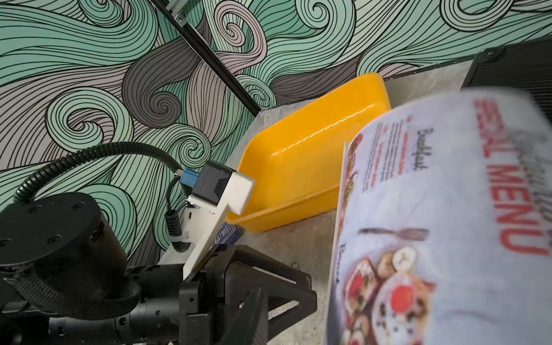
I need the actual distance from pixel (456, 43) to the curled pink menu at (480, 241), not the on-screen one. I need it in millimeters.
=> 552
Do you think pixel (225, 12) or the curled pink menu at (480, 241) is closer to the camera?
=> curled pink menu at (480, 241)
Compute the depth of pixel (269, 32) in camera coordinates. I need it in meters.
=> 0.669
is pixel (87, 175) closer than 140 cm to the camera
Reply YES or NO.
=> YES
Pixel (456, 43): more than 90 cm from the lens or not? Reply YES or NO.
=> NO
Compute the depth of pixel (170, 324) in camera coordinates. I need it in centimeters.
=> 21.1
